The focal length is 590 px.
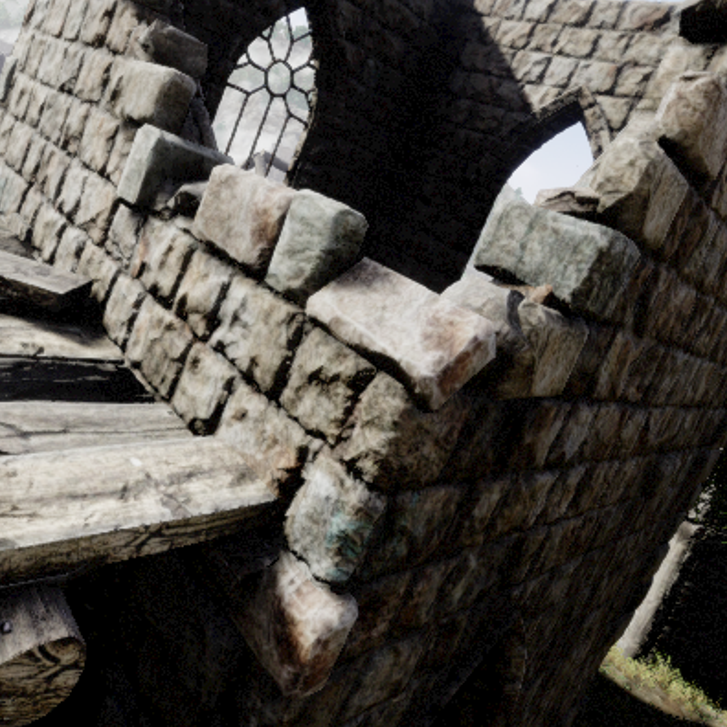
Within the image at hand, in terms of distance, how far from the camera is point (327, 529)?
7.53ft

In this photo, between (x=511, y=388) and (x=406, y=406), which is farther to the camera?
(x=511, y=388)

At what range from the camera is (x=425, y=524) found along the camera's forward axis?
257cm

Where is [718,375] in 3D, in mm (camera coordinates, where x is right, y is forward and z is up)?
(3067, 5286, -67)

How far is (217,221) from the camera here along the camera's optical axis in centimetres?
283

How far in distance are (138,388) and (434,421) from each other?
1755 mm

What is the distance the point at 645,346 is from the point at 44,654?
10.7ft

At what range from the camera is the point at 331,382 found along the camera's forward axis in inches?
91.6

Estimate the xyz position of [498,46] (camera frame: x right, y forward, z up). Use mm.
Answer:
(1998, 8172, 4671)

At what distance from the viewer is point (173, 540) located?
7.11 ft

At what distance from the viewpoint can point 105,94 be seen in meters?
3.91

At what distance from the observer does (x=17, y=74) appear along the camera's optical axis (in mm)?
5256

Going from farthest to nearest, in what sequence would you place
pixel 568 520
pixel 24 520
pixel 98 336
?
pixel 568 520, pixel 98 336, pixel 24 520

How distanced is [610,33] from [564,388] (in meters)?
6.42

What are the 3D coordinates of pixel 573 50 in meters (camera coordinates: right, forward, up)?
(2.82, 7.46, 4.19)

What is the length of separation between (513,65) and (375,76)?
6.49ft

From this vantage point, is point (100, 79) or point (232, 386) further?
point (100, 79)

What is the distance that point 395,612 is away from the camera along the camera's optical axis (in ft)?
9.04

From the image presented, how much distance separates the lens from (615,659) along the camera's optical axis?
594 inches

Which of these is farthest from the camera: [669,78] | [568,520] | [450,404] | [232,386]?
[568,520]

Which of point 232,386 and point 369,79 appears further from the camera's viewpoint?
point 369,79

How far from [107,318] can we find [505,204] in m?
2.47

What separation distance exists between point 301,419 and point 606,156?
5.74ft
